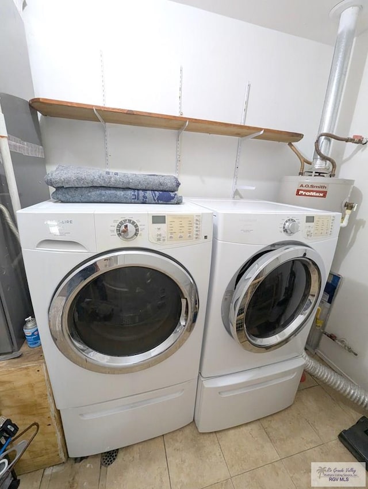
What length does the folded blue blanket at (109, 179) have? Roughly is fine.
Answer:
23 inches
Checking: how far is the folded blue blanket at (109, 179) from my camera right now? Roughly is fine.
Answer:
44 inches
